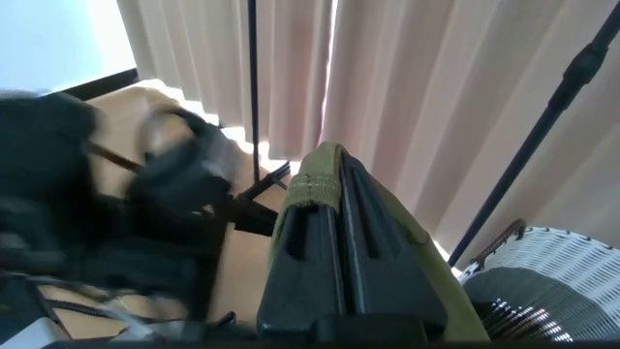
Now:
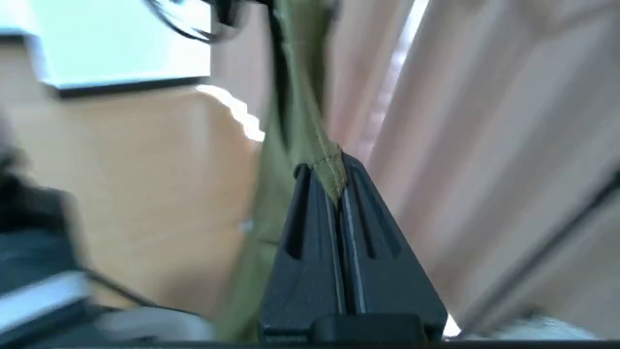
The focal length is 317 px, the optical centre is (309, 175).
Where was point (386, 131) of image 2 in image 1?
[338, 86]
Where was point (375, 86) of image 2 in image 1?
[316, 41]
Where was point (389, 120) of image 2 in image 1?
[339, 74]
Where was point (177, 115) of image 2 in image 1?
[119, 119]
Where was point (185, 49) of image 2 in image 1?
[107, 45]
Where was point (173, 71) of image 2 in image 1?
[101, 71]
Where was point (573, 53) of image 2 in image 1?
out of view
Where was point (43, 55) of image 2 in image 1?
out of view
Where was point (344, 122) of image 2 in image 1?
[294, 86]
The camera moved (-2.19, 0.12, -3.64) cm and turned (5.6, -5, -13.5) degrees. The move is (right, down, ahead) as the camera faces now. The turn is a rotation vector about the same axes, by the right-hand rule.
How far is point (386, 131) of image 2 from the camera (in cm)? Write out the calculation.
Same point in image 1: (338, 86)
Lens distortion: small
Without the rotation = (338, 86) rotated by (-5.6, 5, 13.5) degrees = (381, 130)
Disparity in x = 381 - 386 = -5 px, too small to triangulate
Estimated depth ≈ 102.6 cm
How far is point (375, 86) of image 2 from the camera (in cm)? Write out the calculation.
Same point in image 1: (316, 41)
Lens distortion: small
Without the rotation = (316, 41) rotated by (-5.6, 5, 13.5) degrees = (370, 83)
Disparity in x = 370 - 375 = -5 px, too small to triangulate
Estimated depth ≈ 99.2 cm
